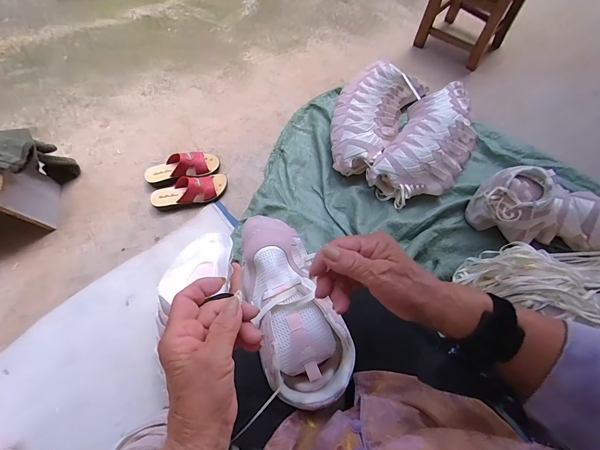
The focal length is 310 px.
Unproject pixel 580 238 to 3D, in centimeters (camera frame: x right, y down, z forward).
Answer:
(79.8, 4.0, 86.5)

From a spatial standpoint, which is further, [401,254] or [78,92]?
[78,92]

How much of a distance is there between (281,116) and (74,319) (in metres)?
0.90

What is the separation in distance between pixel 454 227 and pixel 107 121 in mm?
1276

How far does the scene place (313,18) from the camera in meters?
1.48

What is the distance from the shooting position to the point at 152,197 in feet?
3.15

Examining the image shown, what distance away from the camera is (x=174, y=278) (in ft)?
2.40

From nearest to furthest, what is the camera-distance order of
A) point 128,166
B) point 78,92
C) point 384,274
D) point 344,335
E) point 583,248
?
1. point 384,274
2. point 344,335
3. point 583,248
4. point 128,166
5. point 78,92

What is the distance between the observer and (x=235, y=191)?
101.5cm

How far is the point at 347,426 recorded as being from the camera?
1.083 feet

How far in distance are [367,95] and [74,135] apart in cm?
105.4

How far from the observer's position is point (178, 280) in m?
0.73

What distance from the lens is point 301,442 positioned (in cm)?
37.7

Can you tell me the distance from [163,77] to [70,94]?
36.4cm

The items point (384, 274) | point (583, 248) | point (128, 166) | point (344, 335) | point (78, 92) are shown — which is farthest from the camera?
point (78, 92)

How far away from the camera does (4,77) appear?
4.283ft

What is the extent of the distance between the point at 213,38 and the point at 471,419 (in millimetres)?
1613

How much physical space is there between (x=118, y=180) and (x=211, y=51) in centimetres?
72.9

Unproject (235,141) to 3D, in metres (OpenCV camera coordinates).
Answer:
(-0.230, -0.297, 1.114)

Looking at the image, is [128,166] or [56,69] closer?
[128,166]

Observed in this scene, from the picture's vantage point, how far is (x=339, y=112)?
1019 mm

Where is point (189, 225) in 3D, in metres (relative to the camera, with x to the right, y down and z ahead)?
(-0.337, 0.001, 0.953)
